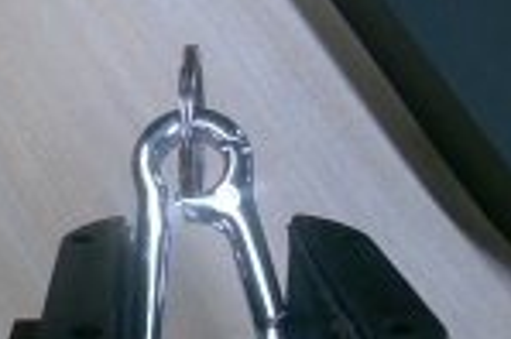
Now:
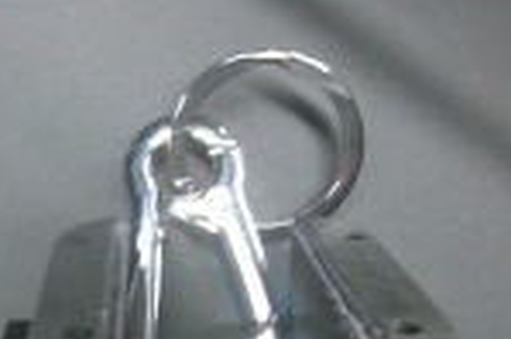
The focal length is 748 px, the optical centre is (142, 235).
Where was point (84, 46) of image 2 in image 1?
out of view
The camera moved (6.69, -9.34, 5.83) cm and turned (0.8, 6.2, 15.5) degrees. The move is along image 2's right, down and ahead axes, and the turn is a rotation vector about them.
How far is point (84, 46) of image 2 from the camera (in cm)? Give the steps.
Same point in image 1: out of view, so can't triangulate
Depth ~ 12.6 cm
